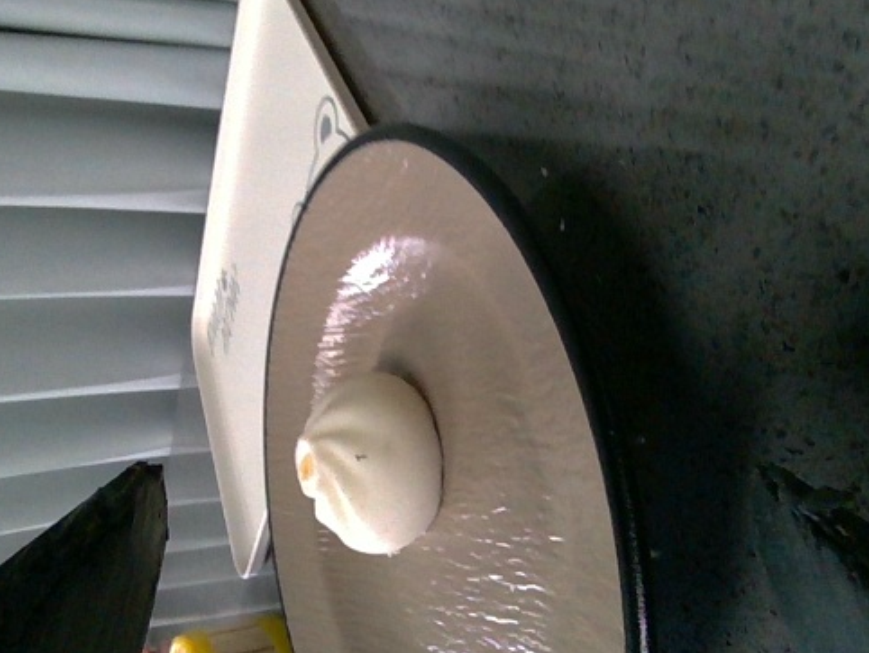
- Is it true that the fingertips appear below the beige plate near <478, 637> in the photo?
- no
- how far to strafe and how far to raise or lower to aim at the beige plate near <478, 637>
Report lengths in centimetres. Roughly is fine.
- 2 centimetres to the right; 12 centimetres down
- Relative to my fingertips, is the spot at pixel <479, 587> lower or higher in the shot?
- lower
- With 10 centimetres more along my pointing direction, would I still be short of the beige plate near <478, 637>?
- no
